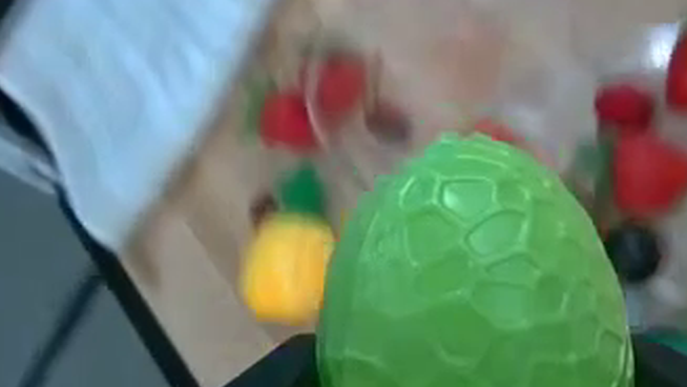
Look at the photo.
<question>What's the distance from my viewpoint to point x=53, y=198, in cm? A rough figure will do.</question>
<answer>Looks like 52 cm.</answer>
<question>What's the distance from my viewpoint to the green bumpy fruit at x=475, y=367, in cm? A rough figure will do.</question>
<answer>Looks like 8 cm.</answer>
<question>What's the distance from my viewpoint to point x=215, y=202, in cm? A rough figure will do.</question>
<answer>Looks like 42 cm.</answer>
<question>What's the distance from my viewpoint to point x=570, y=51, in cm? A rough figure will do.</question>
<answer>Looks like 30 cm.</answer>
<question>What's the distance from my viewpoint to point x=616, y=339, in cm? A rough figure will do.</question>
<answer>Looks like 9 cm.</answer>
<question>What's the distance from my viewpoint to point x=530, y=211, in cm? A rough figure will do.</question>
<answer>Looks like 8 cm.</answer>
